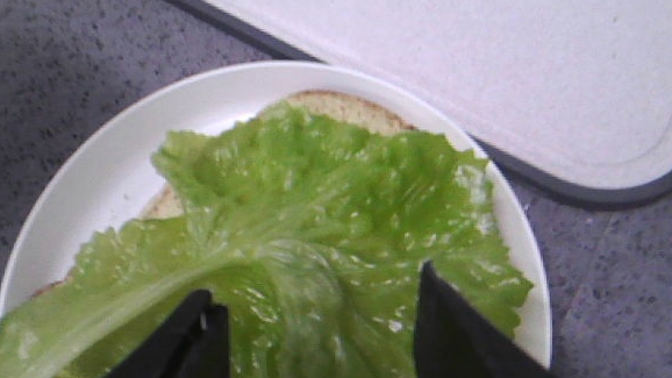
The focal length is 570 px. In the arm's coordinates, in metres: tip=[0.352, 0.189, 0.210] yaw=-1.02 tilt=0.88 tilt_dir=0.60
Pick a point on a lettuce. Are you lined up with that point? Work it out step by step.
Lettuce: at (314, 219)
Spot straight below the gripper: (333, 375)
Error right in the picture: about -0.003 m
Error up in the picture: about 0.048 m
Picture right, in the arm's axes = (cos(yaw), sin(yaw)) = (cos(-1.02), sin(-1.02)) = (0.523, -0.852)
Picture up, in the arm's axes = (-sin(yaw), cos(yaw)) = (0.852, 0.523)
Move = error right * picture right + error up * picture up = -0.003 * (0.523, -0.852) + 0.048 * (0.852, 0.523) = (0.039, 0.028) m
Goal = tip + move = (0.352, 0.189) + (0.039, 0.028) = (0.391, 0.217) m
Length of the move = sqrt(0.039^2 + 0.028^2) = 0.048 m
Lined up (within 0.02 m)? 0.048 >= 0.02, so no
